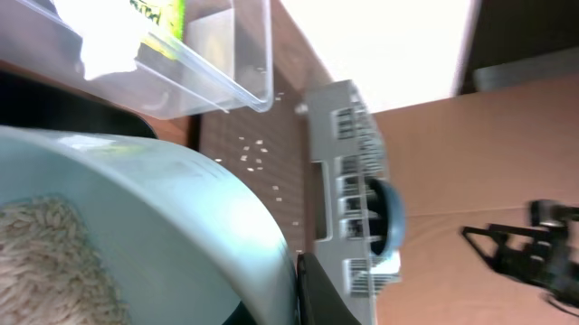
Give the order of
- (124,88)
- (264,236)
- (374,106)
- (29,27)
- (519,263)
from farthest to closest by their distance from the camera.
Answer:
(374,106) → (519,263) → (124,88) → (29,27) → (264,236)

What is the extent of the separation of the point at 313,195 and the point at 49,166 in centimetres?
48.9

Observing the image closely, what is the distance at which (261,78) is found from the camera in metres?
0.236

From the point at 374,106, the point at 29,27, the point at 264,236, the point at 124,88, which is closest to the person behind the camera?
the point at 264,236

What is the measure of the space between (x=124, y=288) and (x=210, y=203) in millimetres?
69

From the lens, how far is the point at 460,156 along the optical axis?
1006 mm

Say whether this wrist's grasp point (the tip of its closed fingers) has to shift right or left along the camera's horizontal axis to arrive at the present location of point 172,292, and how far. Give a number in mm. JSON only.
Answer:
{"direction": "left", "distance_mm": 42}

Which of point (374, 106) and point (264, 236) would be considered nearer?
point (264, 236)

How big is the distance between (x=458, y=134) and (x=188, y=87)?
3.478 ft

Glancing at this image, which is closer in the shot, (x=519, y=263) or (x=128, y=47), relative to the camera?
(x=128, y=47)

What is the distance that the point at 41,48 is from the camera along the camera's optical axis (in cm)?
14.9

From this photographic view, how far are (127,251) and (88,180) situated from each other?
1.14 inches

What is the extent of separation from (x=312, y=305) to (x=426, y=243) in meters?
1.075

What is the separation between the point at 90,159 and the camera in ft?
0.184

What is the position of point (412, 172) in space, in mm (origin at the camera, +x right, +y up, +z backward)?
(438, -37, -1063)

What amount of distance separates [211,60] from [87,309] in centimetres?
20.8

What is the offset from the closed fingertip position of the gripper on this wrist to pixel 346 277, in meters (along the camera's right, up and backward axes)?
(0.097, -0.166, -0.414)

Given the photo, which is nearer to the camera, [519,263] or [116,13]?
[116,13]

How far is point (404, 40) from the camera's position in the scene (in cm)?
72.7

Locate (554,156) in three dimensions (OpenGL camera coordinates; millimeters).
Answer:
(812, 19, -900)

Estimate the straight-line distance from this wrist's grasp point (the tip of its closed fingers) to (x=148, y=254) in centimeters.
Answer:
5.1

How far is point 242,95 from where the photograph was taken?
197 millimetres

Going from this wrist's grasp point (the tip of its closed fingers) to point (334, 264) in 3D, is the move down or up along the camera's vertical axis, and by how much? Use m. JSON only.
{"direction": "down", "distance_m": 0.147}

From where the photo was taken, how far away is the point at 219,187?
0.267 ft

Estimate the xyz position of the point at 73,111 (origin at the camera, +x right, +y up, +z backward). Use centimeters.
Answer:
(-13.1, 3.1, -17.5)

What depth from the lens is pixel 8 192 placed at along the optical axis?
96 mm

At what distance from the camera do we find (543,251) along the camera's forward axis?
39.0cm
